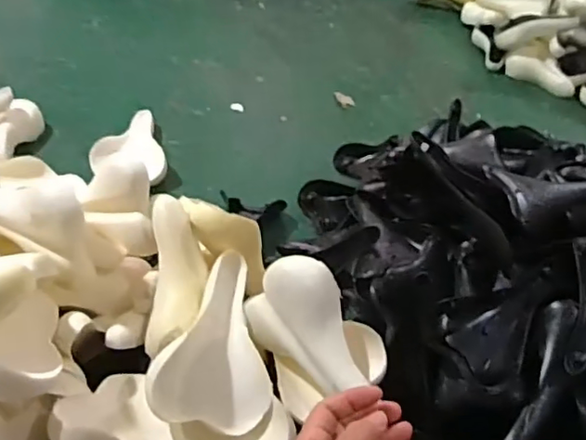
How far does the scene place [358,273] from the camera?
0.945 meters

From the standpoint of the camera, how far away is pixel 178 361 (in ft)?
2.449

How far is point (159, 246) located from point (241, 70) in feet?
3.147

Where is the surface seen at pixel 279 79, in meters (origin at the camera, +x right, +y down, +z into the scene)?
(-0.034, -0.393, 1.684)

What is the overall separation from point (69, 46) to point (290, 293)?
1.236 m

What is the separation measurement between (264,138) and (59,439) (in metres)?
0.929

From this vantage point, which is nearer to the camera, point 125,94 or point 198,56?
point 125,94

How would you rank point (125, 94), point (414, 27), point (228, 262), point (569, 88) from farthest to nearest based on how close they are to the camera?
point (414, 27) > point (569, 88) > point (125, 94) > point (228, 262)

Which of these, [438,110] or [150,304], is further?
[438,110]

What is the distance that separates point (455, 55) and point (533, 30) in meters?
0.242

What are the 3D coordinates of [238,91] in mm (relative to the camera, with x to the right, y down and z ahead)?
(-145, -345, 1624)

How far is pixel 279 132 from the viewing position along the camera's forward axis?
4.854 feet

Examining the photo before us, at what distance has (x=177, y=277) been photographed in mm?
856

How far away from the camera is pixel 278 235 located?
1240 millimetres

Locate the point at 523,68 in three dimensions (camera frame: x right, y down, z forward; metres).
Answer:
(0.706, -0.465, 1.769)

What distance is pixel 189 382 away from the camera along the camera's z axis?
0.764m

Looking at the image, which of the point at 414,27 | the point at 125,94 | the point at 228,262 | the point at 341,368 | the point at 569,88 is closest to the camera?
the point at 341,368

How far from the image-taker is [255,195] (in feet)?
4.290

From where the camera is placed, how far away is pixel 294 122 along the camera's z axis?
5.003 feet

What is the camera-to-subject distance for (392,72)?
1.758m

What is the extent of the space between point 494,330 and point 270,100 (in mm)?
989

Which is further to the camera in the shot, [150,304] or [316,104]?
[316,104]

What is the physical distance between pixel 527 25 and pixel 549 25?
0.064 m
